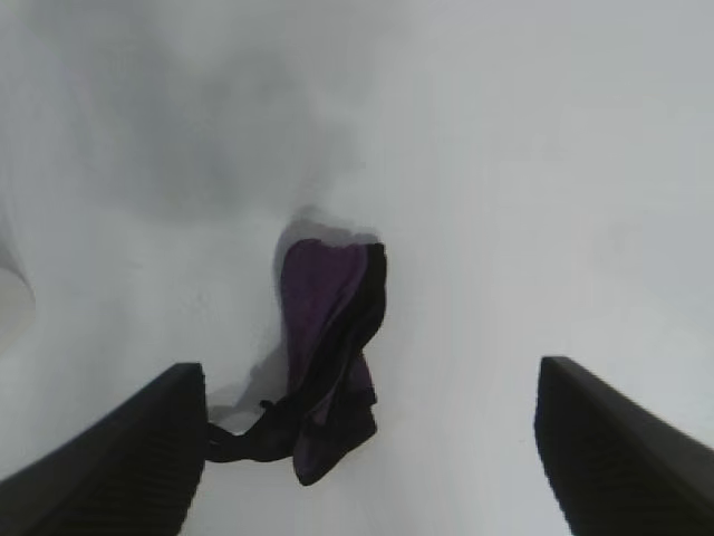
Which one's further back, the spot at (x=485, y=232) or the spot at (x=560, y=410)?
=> The spot at (x=485, y=232).
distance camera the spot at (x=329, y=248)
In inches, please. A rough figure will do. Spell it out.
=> Eleven inches.
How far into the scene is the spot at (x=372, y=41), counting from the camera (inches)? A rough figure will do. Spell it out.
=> Eleven inches.
